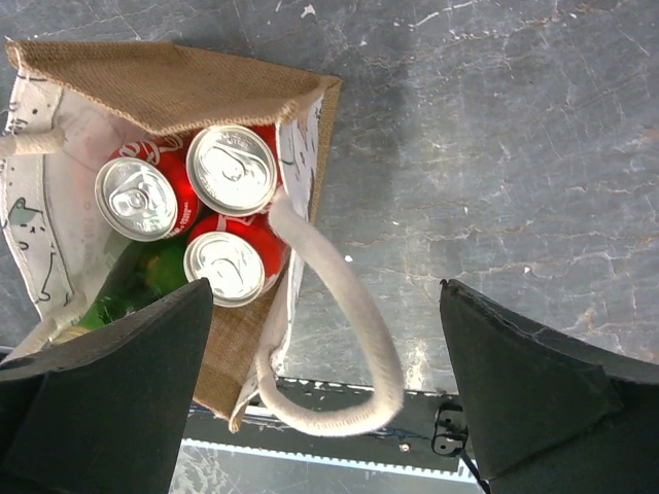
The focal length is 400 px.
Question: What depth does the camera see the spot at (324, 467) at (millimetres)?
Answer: It's about 490 millimetres away.

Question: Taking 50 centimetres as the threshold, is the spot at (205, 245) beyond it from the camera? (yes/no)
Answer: no

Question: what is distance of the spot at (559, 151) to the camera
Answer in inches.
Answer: I'd say 12.2 inches.

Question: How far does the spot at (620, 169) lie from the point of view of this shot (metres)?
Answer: It's roughly 0.309 metres from the lens.

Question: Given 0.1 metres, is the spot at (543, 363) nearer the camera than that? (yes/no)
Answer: yes

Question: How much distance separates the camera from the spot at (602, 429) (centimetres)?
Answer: Roughly 6.2 centimetres.

